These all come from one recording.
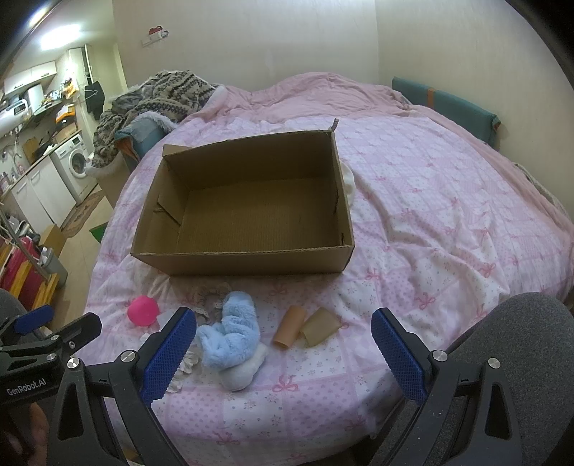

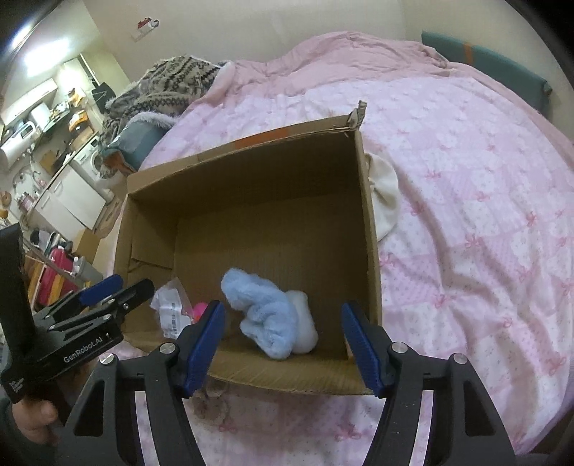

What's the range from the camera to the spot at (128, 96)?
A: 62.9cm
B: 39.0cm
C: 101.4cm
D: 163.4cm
A
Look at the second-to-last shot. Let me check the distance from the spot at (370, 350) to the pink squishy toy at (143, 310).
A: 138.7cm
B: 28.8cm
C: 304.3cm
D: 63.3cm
B
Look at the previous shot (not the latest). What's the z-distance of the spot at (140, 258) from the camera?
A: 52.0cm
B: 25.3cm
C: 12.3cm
B
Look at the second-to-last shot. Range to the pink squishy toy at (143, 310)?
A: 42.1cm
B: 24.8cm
B
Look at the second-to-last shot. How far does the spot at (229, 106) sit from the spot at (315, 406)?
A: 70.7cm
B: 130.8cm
B
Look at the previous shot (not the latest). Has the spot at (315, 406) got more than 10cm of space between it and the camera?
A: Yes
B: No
A
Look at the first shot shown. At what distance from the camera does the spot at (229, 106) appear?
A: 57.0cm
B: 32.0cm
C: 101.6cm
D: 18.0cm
C
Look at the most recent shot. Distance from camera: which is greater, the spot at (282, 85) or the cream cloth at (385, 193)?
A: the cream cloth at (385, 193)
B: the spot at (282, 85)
B
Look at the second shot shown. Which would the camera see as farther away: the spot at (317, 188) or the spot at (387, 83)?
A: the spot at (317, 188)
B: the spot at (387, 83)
B
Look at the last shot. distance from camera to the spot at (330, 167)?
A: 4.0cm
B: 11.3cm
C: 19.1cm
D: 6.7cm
C
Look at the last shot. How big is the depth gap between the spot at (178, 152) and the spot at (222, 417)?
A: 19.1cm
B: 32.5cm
B
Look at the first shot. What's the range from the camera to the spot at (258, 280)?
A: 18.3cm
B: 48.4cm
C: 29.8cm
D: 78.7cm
C
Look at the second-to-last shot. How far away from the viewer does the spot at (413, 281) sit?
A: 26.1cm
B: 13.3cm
A
